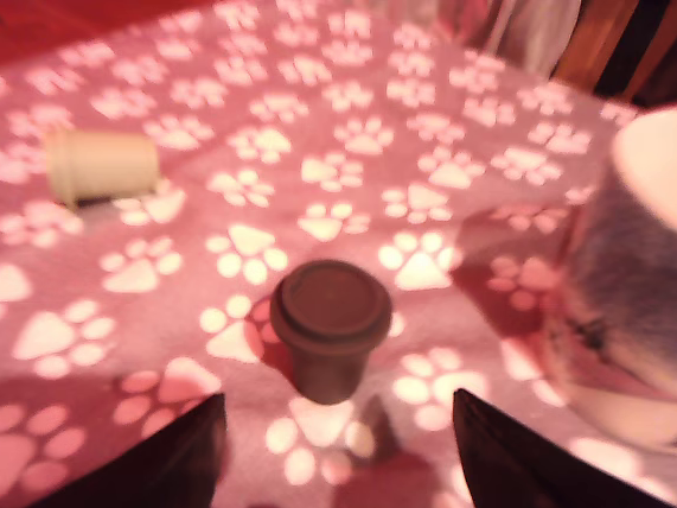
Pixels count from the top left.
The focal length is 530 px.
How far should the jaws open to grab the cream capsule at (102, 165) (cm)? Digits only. 2.9
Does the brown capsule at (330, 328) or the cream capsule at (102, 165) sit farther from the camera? cream capsule
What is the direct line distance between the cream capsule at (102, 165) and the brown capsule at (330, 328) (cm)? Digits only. 13.8
